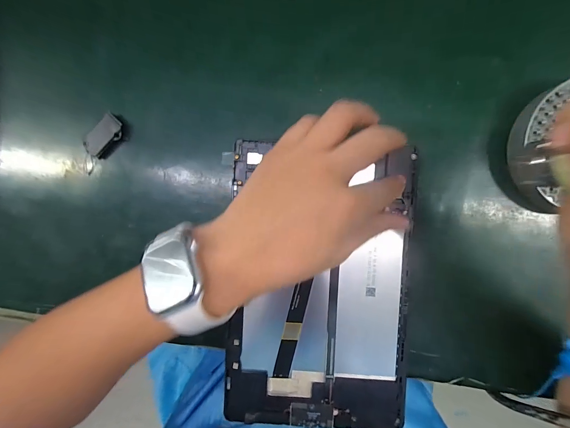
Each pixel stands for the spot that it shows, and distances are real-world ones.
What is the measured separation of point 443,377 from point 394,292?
0.103m

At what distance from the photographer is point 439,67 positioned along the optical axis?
26.3cm

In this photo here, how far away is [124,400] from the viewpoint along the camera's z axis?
3.420 ft

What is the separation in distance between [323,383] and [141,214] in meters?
0.226

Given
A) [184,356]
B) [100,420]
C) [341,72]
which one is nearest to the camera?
[341,72]

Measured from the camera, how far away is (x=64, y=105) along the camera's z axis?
272 mm

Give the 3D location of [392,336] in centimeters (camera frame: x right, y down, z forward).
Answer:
(9.2, 10.5, 25.0)

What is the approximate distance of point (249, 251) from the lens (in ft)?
0.606

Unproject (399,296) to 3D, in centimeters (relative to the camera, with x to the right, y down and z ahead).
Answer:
(9.7, 7.0, 24.9)

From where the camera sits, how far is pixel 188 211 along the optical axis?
0.908 ft

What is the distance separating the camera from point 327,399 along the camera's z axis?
24.9cm

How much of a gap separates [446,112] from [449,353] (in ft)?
0.728

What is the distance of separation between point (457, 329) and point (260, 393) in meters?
0.191

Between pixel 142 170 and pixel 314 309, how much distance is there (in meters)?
0.202

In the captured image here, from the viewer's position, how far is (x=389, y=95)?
0.871 feet

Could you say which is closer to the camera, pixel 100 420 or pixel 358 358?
pixel 358 358

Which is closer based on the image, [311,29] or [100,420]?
[311,29]

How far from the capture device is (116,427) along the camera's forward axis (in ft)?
3.367

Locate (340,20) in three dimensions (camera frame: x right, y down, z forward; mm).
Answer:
(53, -187, 282)

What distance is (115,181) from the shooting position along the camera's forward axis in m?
0.276

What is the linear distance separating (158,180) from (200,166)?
0.042 metres

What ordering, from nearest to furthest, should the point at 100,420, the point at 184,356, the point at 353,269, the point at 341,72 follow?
the point at 353,269 → the point at 341,72 → the point at 184,356 → the point at 100,420

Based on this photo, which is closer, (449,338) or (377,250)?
(377,250)
